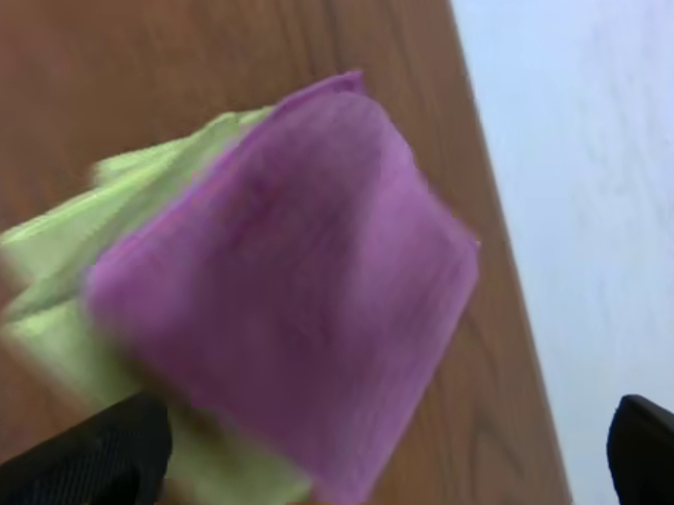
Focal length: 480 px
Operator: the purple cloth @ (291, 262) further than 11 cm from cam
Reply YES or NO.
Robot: YES
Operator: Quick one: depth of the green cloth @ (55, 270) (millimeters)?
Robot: 193 mm
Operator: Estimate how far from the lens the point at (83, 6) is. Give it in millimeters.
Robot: 203 mm
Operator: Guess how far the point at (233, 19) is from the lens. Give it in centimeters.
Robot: 24.4 cm
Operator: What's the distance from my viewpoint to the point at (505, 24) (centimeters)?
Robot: 35.8 cm
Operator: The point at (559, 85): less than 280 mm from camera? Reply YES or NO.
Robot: NO
